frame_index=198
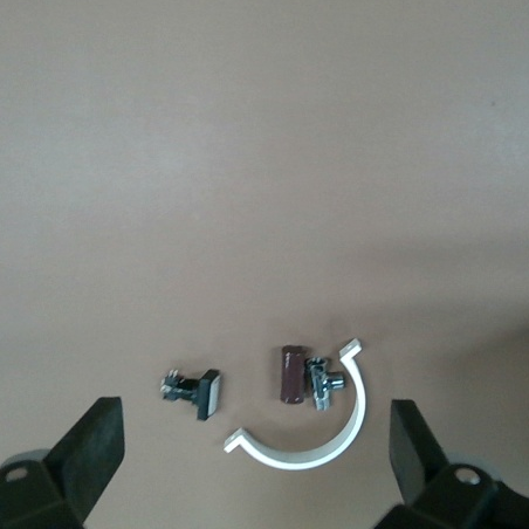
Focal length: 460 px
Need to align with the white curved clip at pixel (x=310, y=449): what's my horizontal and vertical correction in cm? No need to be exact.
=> 4 centimeters right, then 21 centimeters down
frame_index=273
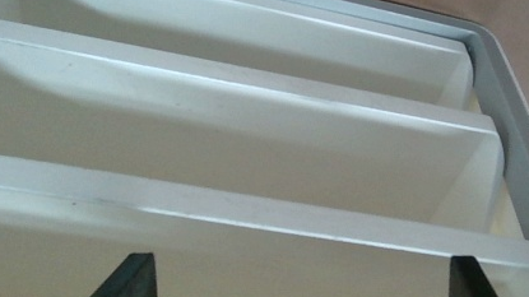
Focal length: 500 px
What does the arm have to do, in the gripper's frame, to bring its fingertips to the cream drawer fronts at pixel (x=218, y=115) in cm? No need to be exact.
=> 4 centimeters left, then 5 centimeters up, then 6 centimeters forward
